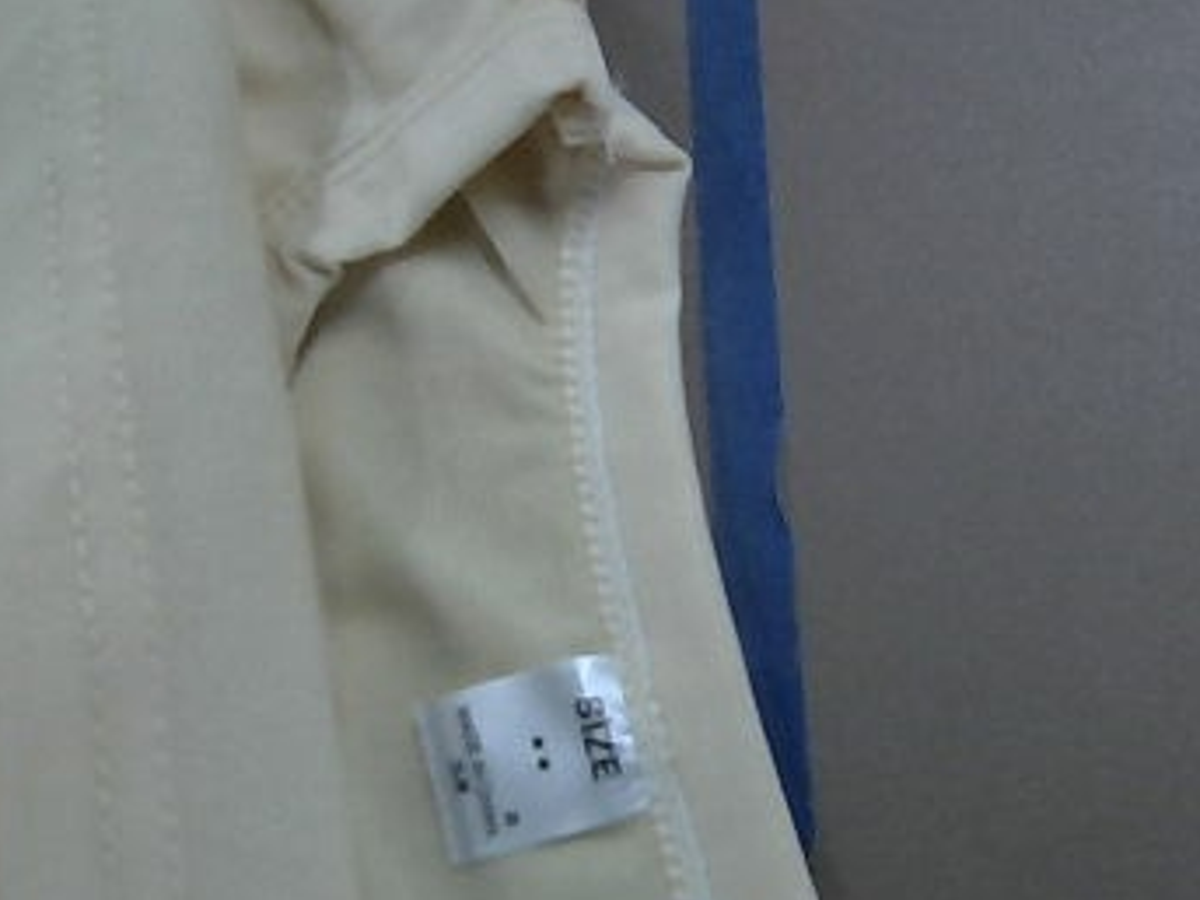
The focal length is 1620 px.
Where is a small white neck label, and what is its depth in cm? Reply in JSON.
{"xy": [530, 754], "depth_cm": 19.6}
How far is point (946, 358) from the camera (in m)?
0.208
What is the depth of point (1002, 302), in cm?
20.9
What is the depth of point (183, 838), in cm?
18.2
